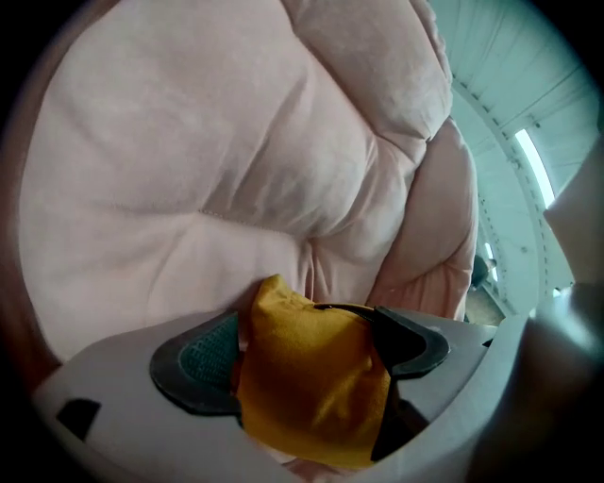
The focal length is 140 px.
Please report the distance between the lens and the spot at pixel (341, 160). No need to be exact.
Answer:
Around 101 mm
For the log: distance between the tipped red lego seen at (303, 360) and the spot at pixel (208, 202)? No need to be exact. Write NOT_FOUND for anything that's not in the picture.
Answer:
NOT_FOUND
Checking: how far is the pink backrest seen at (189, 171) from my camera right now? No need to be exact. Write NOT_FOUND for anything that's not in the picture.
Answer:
Around 51 mm
